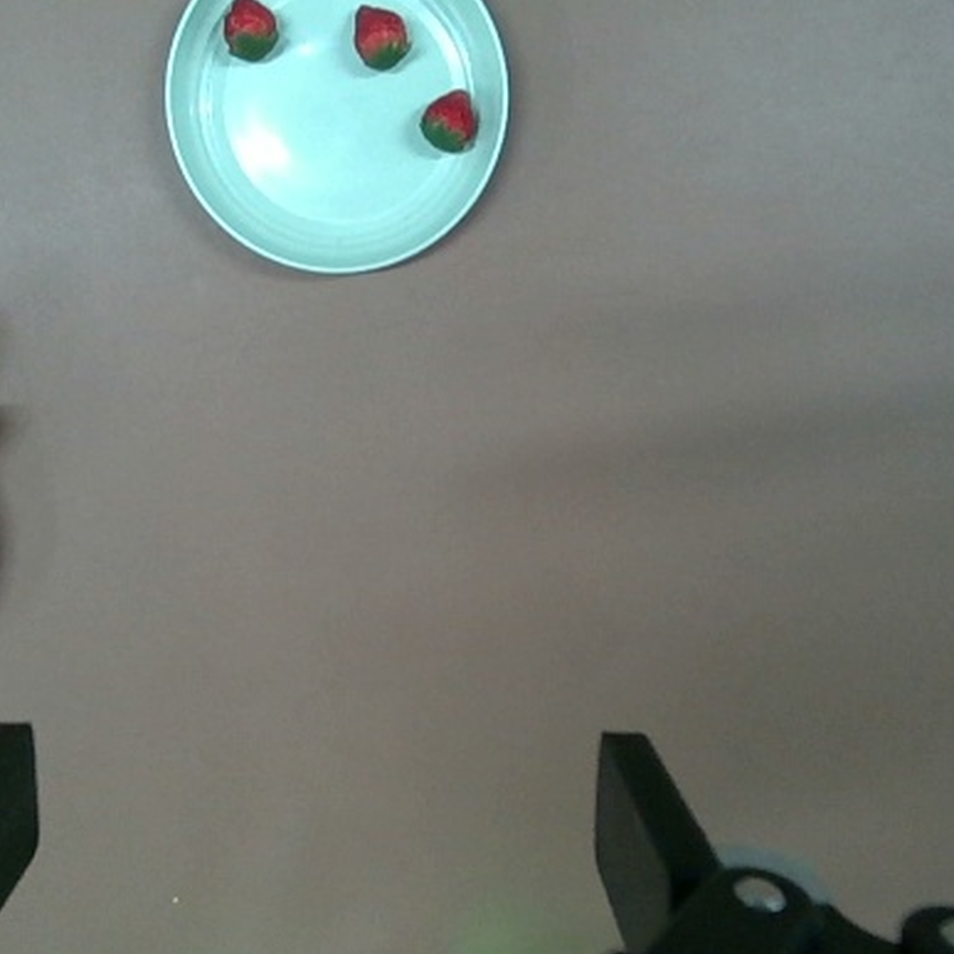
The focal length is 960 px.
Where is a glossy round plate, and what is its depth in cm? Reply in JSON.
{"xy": [301, 149], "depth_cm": 57.8}
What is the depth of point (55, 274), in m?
0.593
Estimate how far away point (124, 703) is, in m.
0.647
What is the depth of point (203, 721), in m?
0.650
